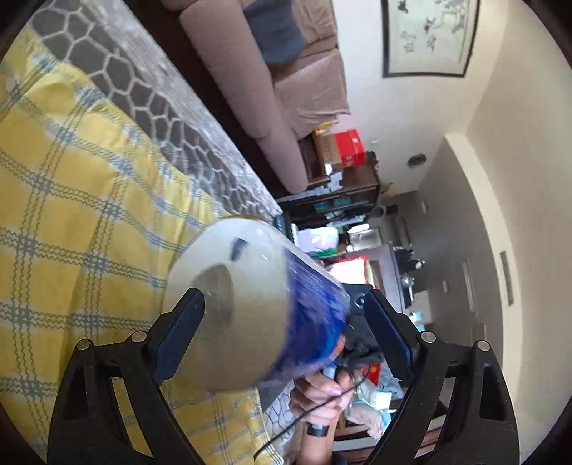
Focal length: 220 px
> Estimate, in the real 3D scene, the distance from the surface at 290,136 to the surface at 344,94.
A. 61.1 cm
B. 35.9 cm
A. 61.1 cm
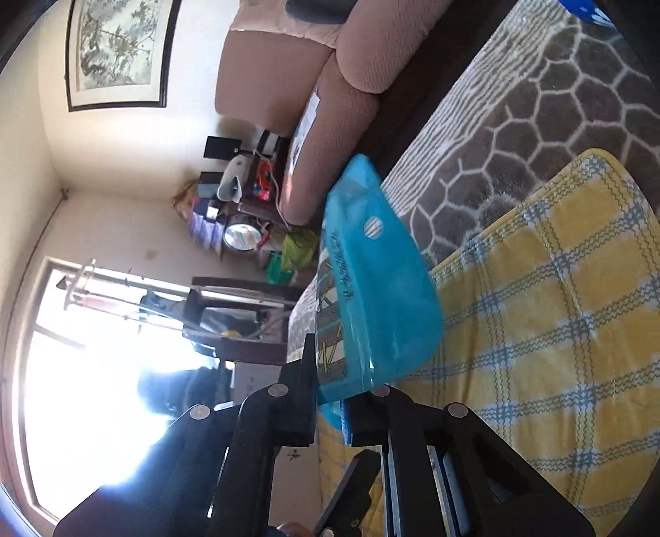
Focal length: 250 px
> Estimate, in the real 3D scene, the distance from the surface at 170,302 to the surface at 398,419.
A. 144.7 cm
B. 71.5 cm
A. 144.7 cm
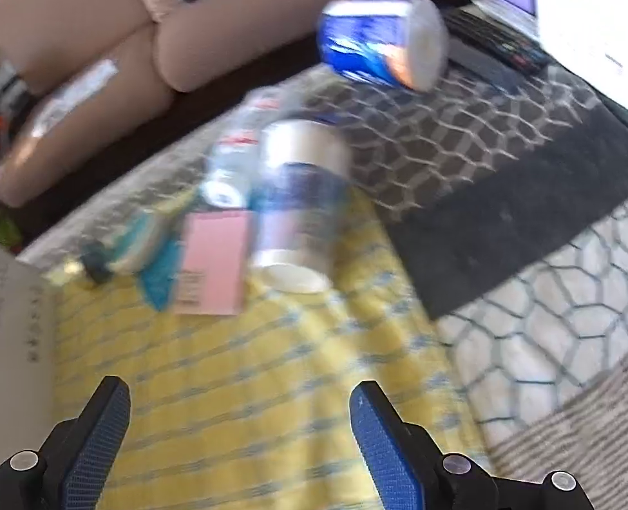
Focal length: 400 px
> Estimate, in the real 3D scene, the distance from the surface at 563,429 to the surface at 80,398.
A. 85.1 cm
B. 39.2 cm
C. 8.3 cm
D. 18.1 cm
B. 39.2 cm
